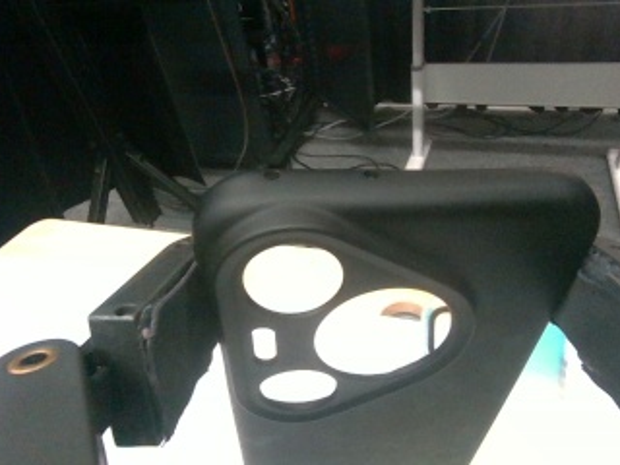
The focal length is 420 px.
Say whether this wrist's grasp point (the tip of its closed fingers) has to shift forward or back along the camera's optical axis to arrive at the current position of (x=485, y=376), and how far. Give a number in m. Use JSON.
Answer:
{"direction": "back", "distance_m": 0.018}

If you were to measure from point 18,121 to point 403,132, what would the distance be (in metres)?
1.418

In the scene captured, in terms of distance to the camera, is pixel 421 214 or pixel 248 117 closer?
pixel 421 214

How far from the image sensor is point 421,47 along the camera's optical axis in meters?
1.414

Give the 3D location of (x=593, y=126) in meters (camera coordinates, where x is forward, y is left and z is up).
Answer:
(1.705, -1.227, 0.458)

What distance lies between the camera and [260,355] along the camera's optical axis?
0.291 feet

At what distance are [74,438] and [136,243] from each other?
0.531m

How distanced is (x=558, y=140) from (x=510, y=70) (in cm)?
49.0

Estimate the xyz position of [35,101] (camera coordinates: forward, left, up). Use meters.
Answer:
(1.312, 0.806, 0.387)

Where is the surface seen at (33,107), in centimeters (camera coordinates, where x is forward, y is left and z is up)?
(131.1, 81.1, 37.0)

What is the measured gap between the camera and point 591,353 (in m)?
0.079

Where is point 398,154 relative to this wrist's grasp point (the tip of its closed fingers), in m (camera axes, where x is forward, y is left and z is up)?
(1.668, -0.362, 0.345)

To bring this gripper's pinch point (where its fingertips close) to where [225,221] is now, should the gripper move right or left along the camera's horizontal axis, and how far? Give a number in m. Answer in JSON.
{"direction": "left", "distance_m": 0.034}

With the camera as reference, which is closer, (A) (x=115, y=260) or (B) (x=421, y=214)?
(B) (x=421, y=214)

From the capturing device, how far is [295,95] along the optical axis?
187.5 cm

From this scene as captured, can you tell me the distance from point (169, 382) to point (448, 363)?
0.057 metres

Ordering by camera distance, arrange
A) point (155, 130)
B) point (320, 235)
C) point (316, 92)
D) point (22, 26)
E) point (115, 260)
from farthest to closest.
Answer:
point (316, 92)
point (155, 130)
point (22, 26)
point (115, 260)
point (320, 235)

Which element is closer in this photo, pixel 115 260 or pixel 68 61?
pixel 115 260

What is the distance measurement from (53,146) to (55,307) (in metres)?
1.120

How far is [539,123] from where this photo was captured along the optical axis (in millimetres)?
1789

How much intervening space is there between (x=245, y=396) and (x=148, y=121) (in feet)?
4.903

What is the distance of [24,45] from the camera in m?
1.260

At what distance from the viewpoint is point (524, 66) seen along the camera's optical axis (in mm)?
1352

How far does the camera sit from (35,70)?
1.299 m

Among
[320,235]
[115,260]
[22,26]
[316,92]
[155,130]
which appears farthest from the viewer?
[316,92]

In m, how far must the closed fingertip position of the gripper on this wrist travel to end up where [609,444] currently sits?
0.283

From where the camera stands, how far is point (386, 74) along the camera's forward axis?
1.999 m
